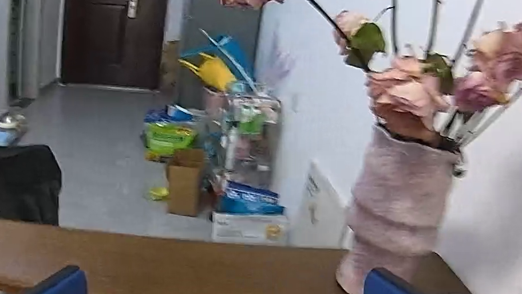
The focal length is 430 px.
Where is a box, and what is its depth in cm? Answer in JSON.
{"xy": [230, 228], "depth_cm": 169.3}
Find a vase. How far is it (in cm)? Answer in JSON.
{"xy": [396, 212], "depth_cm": 49.1}
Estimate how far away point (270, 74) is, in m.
2.40
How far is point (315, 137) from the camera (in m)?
1.56
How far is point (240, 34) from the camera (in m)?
2.90
